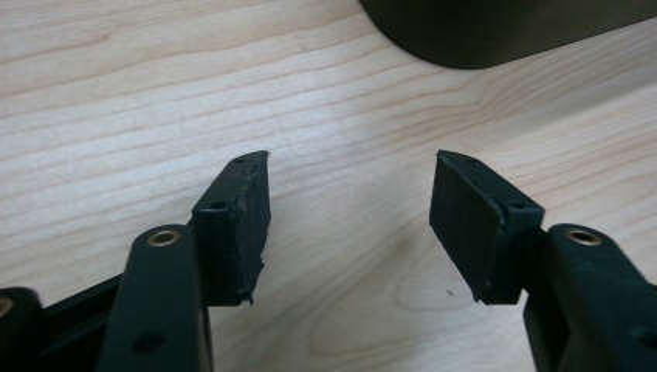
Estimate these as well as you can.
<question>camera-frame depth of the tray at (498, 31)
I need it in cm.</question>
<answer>About 12.4 cm.</answer>
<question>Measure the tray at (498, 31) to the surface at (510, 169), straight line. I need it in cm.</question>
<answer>About 5.2 cm.</answer>
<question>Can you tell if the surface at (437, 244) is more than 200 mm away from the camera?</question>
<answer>No.</answer>
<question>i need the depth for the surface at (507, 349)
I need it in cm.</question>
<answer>About 10.4 cm.</answer>
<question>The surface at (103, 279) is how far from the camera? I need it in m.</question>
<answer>About 0.096 m.</answer>
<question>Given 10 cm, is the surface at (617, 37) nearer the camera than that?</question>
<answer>No.</answer>
